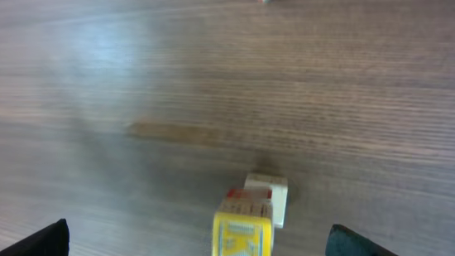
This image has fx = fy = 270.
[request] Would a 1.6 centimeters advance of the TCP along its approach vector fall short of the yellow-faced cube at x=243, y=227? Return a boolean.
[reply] True
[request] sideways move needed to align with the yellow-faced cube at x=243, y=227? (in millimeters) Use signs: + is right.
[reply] 23
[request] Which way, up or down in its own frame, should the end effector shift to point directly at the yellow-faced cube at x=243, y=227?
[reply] down
